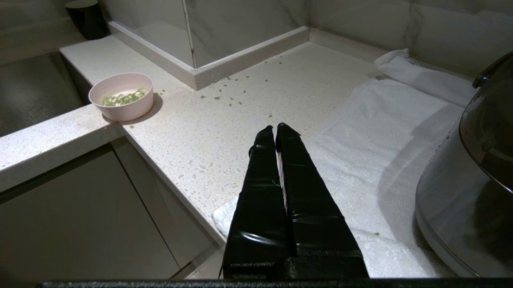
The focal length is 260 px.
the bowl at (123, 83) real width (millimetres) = 117
